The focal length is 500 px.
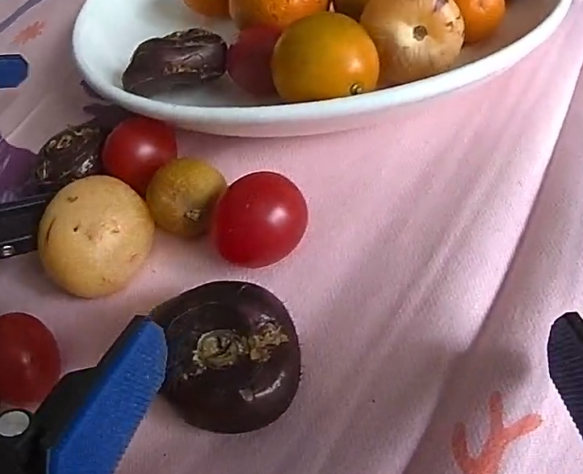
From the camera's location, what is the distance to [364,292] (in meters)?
0.149

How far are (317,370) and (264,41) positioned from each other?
12.4cm

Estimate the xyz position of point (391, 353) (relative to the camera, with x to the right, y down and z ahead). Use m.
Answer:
(0.027, 0.033, 0.135)

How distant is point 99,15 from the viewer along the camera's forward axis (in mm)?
237

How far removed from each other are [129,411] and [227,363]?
3.5cm

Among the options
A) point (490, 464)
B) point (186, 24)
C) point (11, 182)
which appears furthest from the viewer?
point (186, 24)

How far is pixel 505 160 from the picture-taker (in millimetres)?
166

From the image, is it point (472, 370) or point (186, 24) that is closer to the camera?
point (472, 370)

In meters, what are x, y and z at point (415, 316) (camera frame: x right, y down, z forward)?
(0.035, 0.023, 0.140)

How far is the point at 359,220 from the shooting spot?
0.166 meters

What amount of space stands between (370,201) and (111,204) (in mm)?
88

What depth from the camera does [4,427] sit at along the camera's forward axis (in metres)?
0.071

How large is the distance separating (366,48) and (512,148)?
0.216 ft

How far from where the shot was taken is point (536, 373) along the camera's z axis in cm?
11.9

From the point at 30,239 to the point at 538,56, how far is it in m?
0.225

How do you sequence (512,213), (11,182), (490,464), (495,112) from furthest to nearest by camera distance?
(11,182) → (495,112) → (512,213) → (490,464)

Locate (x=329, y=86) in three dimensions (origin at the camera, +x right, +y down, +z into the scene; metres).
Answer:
(0.012, -0.048, 0.155)

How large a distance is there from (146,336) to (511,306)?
9.9 centimetres

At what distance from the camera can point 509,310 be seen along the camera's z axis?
133 mm

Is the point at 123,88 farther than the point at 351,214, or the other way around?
the point at 123,88

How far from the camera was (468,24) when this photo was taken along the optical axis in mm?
181

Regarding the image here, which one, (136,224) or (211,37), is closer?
(136,224)

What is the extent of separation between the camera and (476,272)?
143 mm
